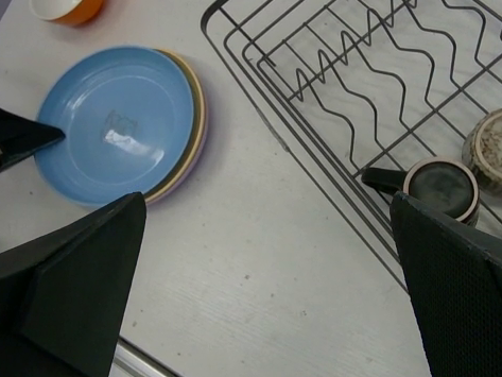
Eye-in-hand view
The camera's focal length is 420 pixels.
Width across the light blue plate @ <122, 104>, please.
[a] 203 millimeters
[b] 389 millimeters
a
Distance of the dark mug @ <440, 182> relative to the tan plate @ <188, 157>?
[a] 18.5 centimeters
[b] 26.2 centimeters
b
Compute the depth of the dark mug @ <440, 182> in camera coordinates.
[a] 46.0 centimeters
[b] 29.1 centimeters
b
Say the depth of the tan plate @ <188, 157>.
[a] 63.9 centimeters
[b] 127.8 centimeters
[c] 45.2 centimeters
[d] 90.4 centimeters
c
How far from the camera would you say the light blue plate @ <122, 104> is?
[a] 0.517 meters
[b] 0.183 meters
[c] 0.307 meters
a
